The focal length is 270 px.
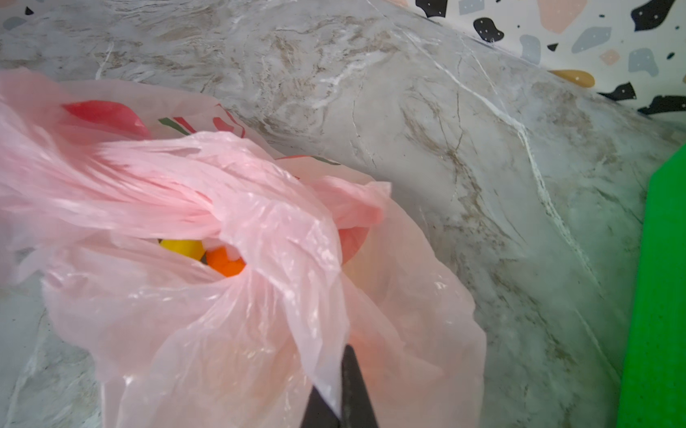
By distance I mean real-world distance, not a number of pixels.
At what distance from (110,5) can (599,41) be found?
72.7 centimetres

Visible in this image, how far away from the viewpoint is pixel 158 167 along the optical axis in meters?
0.116

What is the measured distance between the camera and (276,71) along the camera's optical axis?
14.56 inches

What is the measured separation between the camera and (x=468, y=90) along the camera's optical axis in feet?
1.182

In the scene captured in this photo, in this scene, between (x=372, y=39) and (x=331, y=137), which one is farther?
(x=372, y=39)

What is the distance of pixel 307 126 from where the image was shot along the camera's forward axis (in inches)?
12.99

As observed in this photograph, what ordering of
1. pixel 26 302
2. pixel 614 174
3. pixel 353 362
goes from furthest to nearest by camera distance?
pixel 614 174
pixel 26 302
pixel 353 362

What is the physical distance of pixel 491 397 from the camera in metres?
0.220

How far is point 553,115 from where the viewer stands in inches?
13.54

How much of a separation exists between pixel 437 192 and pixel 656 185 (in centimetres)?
21.5

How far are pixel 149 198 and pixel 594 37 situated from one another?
51.6cm

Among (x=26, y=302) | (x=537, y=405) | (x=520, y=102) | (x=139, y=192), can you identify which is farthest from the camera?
(x=520, y=102)

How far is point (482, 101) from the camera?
352 millimetres

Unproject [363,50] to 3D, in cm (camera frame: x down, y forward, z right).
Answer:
(-22.3, 39.0, 2.9)

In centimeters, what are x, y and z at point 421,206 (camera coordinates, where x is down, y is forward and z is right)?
(-0.8, 28.8, 8.3)

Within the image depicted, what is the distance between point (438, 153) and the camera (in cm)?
31.7

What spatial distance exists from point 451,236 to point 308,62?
0.953ft

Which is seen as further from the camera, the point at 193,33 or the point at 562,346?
the point at 193,33

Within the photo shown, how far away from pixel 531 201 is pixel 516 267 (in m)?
0.075

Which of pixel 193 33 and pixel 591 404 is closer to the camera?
pixel 591 404

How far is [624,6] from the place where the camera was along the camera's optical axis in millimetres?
318

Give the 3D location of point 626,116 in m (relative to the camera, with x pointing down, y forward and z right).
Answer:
(-0.116, 0.344, 0.356)

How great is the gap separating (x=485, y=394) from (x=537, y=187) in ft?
0.670
